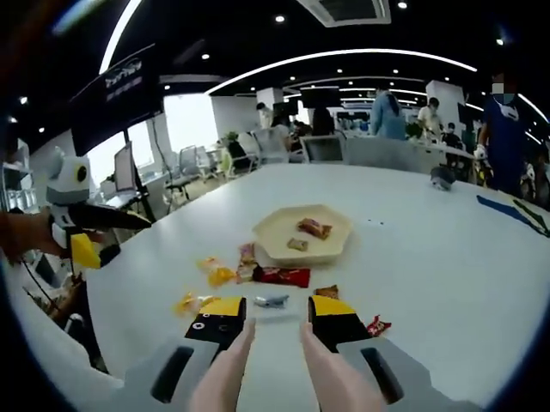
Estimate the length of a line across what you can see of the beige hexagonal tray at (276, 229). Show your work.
True size ≈ 19.7 cm
Edge pixels: (257, 240), (350, 231)
Size in the image = √((350 - 257)² + (240 - 231)²) = 93 px
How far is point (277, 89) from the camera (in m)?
5.272
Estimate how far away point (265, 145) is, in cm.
220.2
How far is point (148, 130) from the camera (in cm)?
344.1
